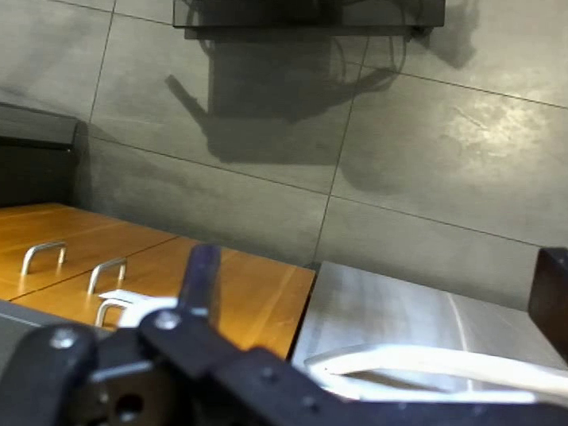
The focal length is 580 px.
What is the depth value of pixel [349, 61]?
123 cm
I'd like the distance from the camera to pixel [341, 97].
124 cm
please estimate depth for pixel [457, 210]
124 cm
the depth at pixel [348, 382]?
55 cm
